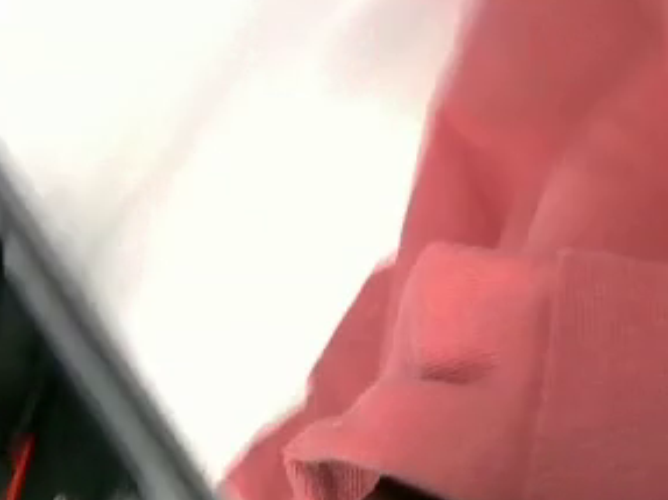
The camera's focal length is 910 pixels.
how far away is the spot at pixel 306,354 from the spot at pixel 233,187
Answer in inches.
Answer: Approximately 4.3 in.
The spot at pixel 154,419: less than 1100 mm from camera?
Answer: Yep.
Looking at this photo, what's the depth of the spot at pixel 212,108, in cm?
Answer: Approximately 51.7 cm.
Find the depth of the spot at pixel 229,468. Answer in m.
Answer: Approximately 0.422 m.
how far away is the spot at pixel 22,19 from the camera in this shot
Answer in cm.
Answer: Approximately 64.5 cm.
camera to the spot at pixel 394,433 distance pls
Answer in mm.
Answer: Approximately 111 mm.
